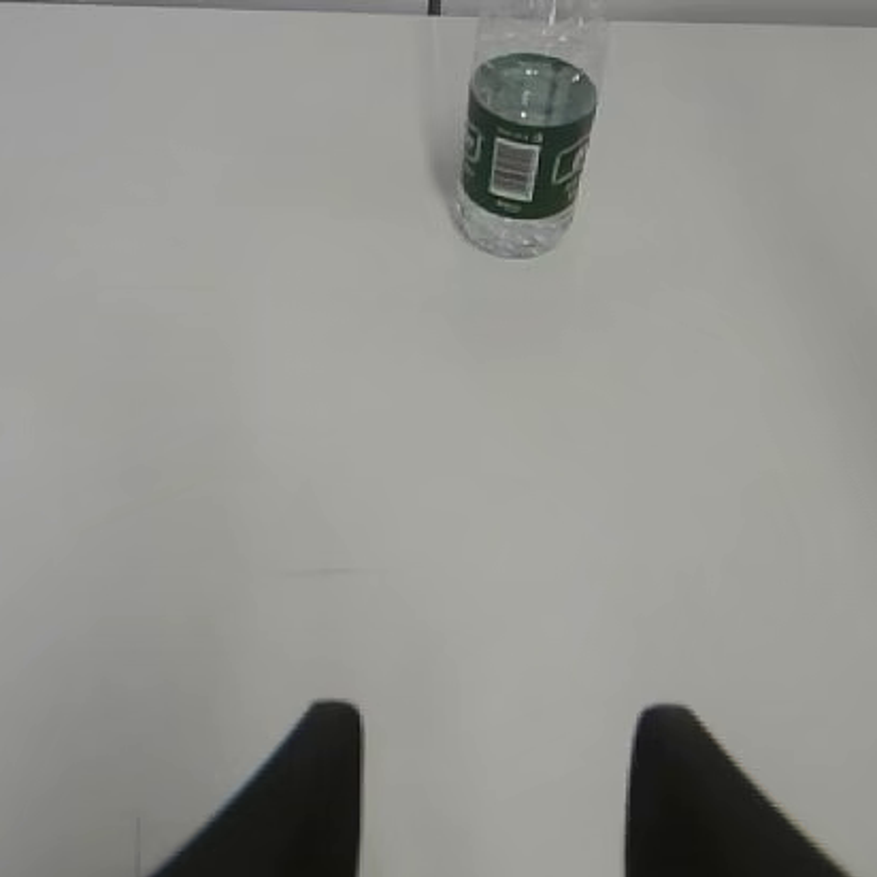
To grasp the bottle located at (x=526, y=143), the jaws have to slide right.
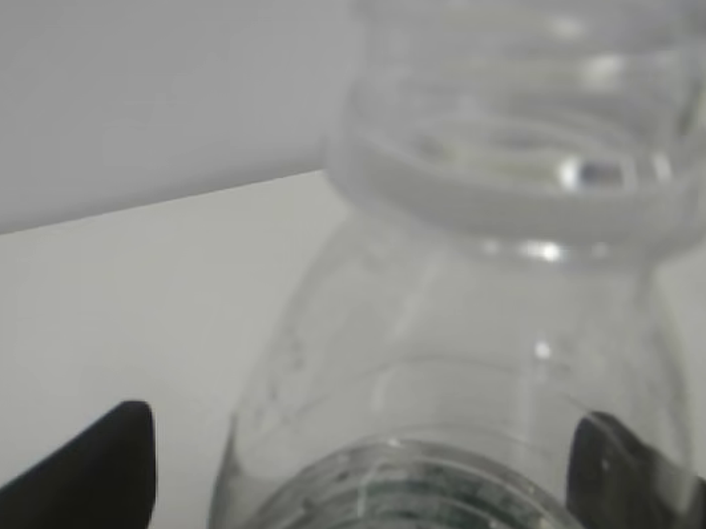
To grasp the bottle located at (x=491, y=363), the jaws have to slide right.
